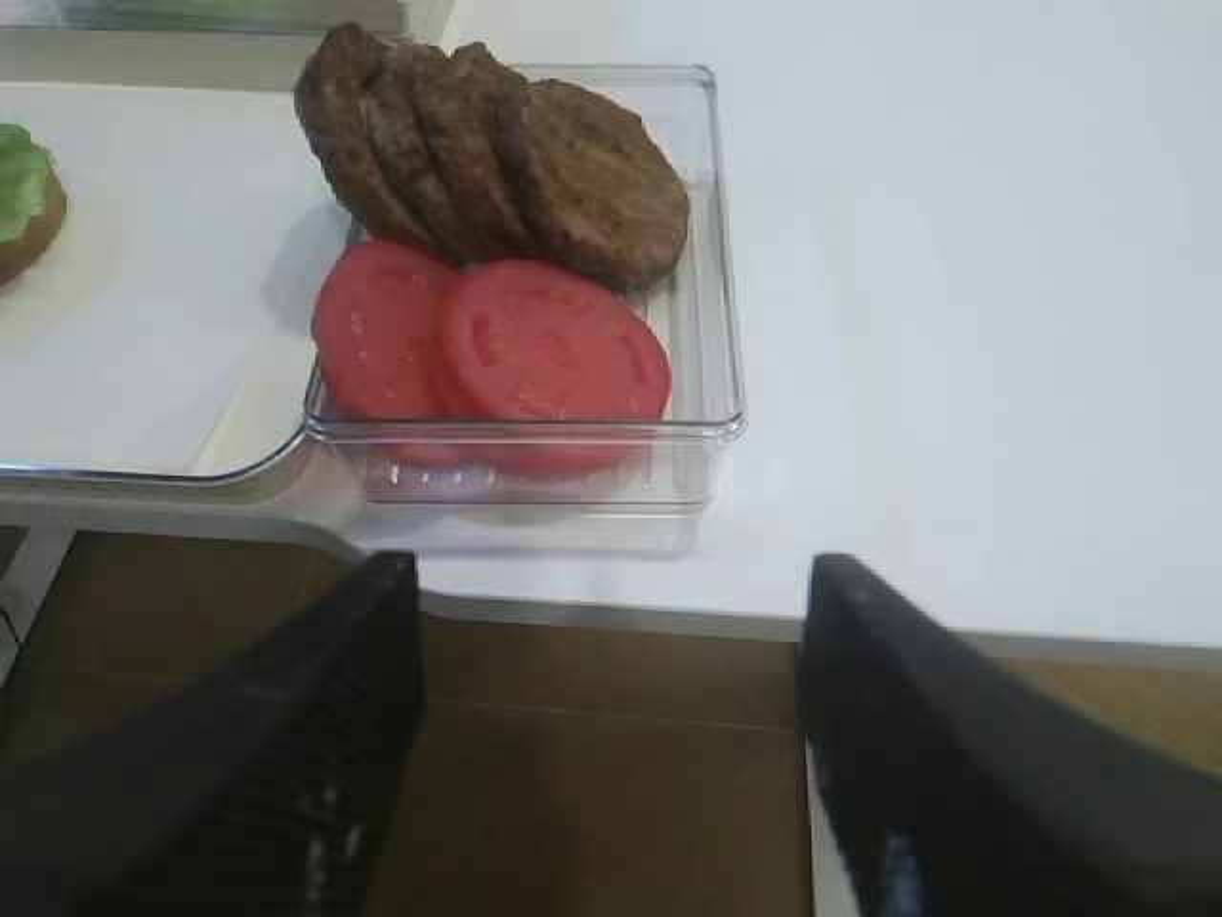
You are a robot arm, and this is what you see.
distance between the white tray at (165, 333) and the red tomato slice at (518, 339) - 14.8 centimetres
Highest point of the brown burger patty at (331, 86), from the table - 8.3 centimetres
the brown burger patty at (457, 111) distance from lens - 32.8 centimetres
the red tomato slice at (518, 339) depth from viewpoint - 31.3 centimetres
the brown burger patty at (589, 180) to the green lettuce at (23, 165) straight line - 23.4 centimetres
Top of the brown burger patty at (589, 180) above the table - 6.6 centimetres
